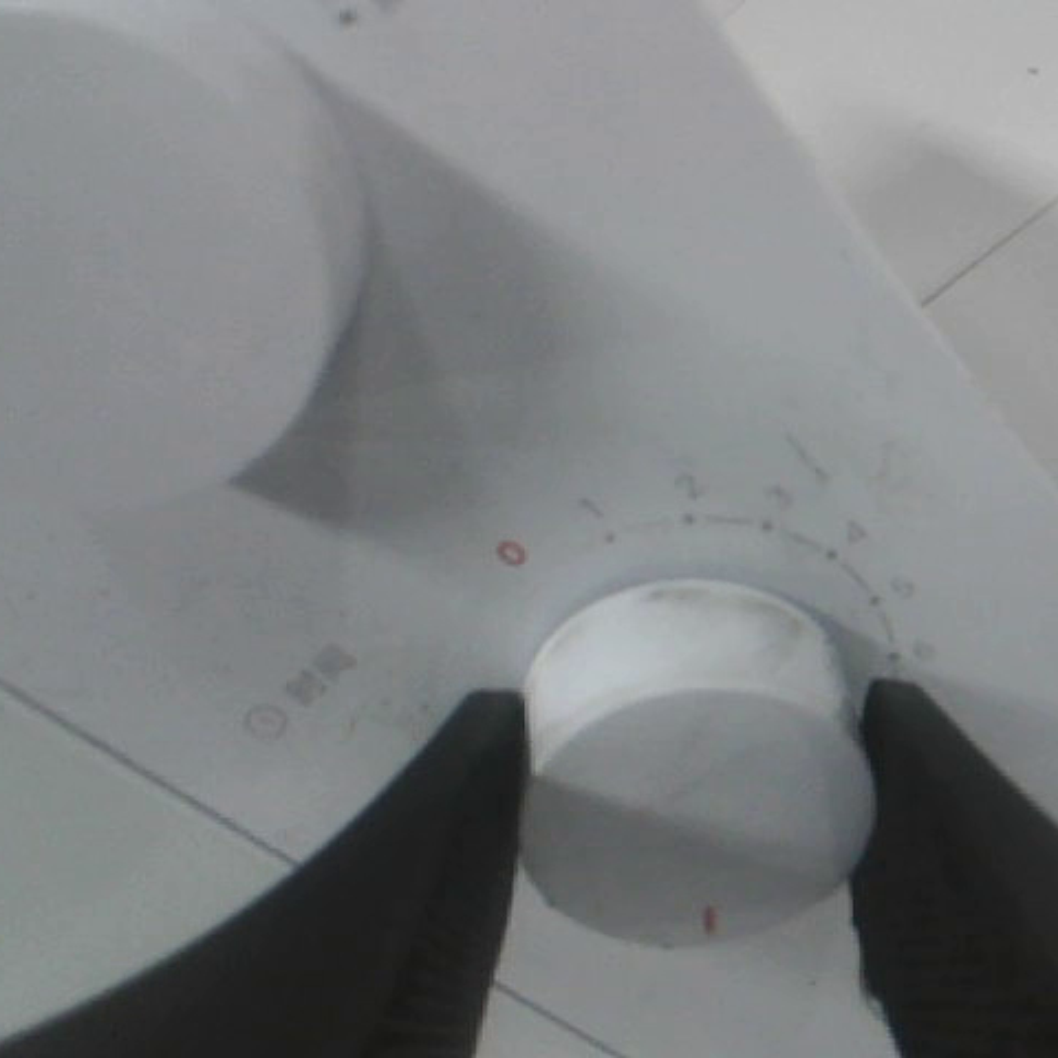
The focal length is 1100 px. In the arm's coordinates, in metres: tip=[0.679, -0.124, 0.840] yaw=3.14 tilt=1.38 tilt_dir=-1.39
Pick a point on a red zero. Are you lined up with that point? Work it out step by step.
Red zero: pixel (510, 554)
Where the gripper would land if lowered vertically: (677, 773)
Error right in the picture ~ 0.007 m, ignoring height (the point only appears left of the landing spot because of the viewpoint)
Error up in the picture ~ 0.004 m
Picture right, in the arm's axes = (cos(yaw), sin(yaw)) = (cos(3.14), sin(3.14)) = (-1.000, 0.002)
Picture up, in the arm's axes = (-sin(yaw), cos(yaw)) = (-0.002, -1.000)
Move = error right * picture right + error up * picture up = 0.007 * (-1.000, 0.002) + 0.004 * (-0.002, -1.000) = (-0.007, -0.004) m
Goal = tip + move = (0.679, -0.124) + (-0.007, -0.004) = (0.672, -0.128) m
Length of the move = sqrt((-0.007)**2 + (-0.004)**2) = 0.008 m
Lined up (within 0.02 m)? 0.008 < 0.02, so yes
